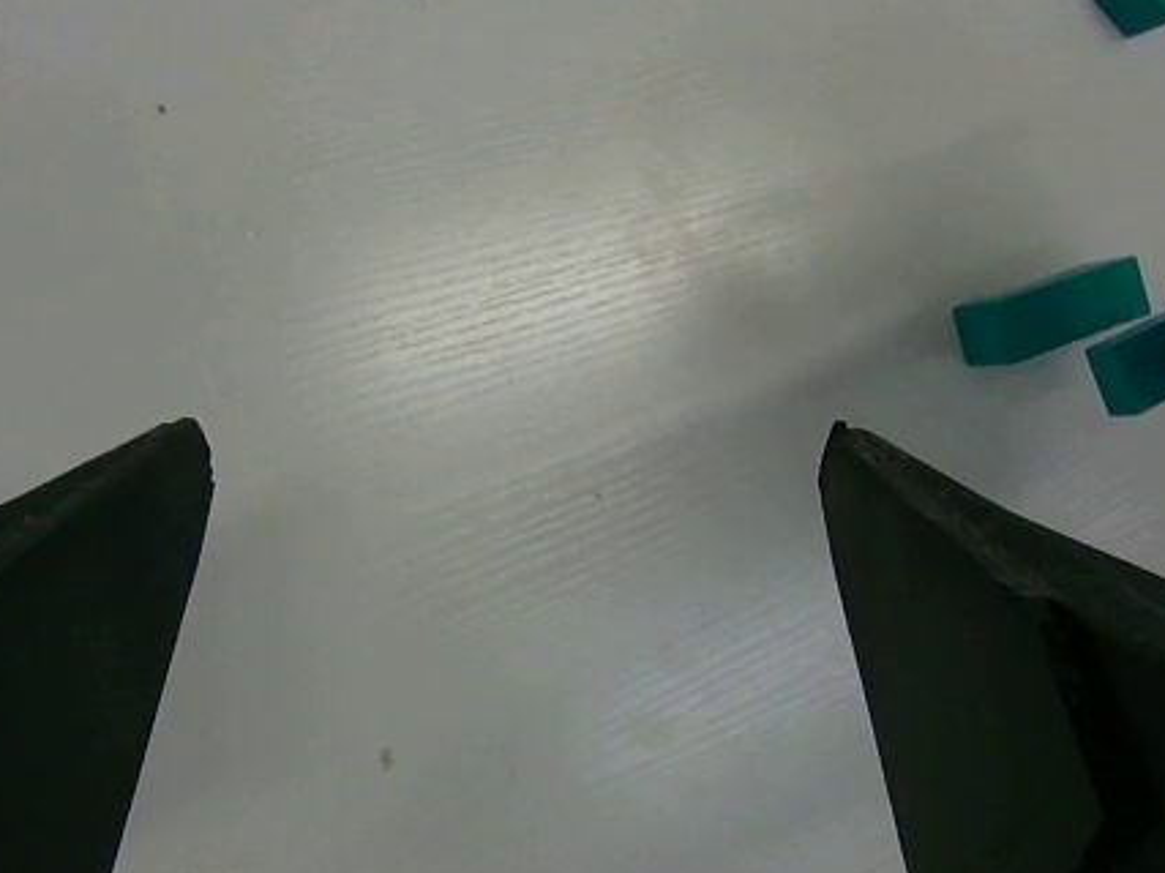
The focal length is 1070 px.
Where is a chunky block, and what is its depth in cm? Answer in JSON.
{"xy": [1152, 361], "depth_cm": 35.8}
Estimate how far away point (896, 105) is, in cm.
41.8
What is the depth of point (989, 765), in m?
0.094
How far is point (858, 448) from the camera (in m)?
0.136
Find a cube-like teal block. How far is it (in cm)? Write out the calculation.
Pixel: (1079, 304)
Endpoints: (961, 342), (1141, 284)
Size in the image = √((1141 − 961)² + (342 − 284)²) = 189 px
Actual size ≈ 7.5 cm
Distance from the camera = focal length × actual size / size in the image = 1070 × 7.5 / 189 = 42.5 cm
